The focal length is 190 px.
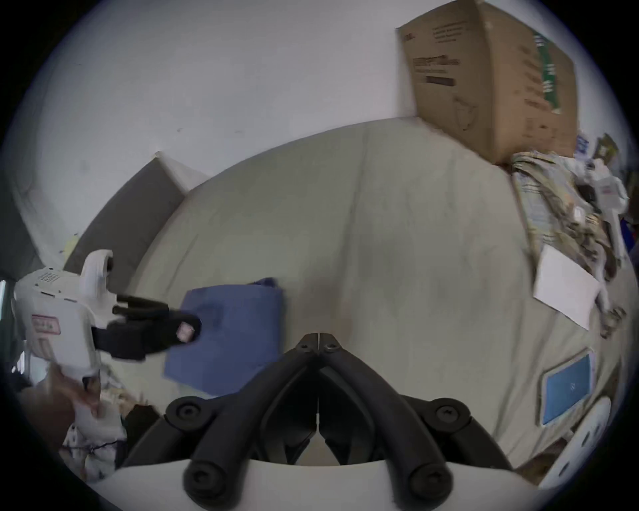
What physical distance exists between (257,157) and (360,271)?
900 millimetres

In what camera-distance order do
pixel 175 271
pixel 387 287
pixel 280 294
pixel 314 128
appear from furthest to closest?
pixel 314 128 > pixel 175 271 > pixel 280 294 > pixel 387 287

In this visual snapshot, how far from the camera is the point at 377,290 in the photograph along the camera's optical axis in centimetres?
24.1

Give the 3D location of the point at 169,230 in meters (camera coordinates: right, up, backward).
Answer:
(-0.715, 0.120, -0.712)

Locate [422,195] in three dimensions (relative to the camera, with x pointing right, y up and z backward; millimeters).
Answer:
(202, 119, -326)

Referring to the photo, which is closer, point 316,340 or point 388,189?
point 316,340

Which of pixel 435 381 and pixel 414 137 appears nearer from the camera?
pixel 435 381

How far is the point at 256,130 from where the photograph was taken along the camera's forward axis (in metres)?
0.823

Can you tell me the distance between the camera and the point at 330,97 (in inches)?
27.21

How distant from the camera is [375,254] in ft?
0.915

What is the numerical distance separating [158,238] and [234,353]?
0.911 meters

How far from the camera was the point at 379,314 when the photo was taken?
0.221 metres

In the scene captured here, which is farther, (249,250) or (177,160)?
(177,160)

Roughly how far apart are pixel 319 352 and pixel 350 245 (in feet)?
0.769

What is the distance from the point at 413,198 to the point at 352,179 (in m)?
0.162

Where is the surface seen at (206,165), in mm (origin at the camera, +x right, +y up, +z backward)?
(-705, 566, -955)

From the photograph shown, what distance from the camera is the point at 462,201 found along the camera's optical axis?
0.286m

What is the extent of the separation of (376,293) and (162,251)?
0.790 metres

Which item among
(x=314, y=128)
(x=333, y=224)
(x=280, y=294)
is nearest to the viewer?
(x=280, y=294)

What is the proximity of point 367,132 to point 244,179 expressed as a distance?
53.4 centimetres

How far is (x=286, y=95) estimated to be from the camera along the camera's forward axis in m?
0.683

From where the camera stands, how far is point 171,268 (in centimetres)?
46.7

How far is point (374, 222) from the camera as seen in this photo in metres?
0.319
